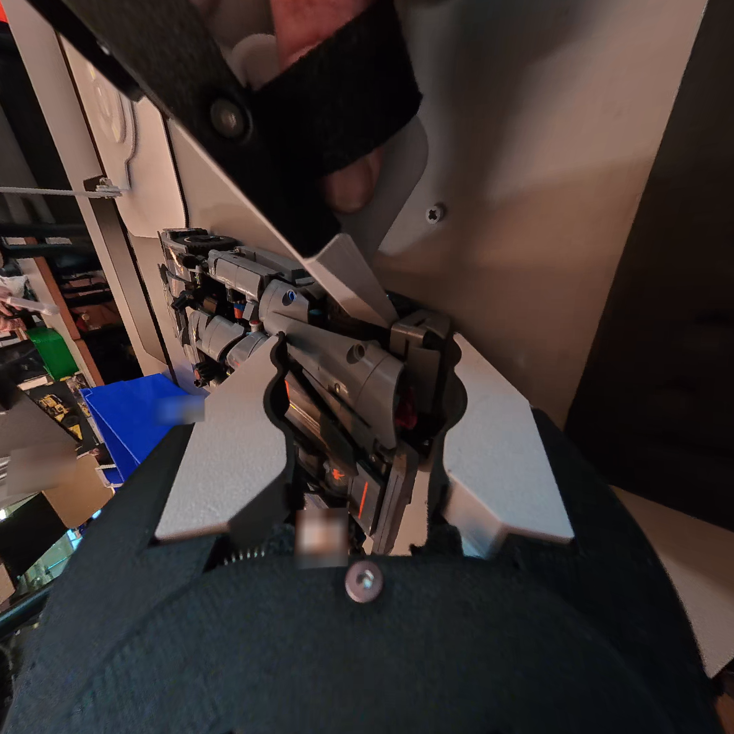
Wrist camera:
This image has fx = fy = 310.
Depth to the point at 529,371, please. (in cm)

14.3 centimetres

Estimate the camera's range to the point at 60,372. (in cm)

152.0 centimetres

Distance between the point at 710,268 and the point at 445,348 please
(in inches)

3.1 inches

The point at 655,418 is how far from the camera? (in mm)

105 millimetres

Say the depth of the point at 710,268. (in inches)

3.4 inches

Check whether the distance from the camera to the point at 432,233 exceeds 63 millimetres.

yes

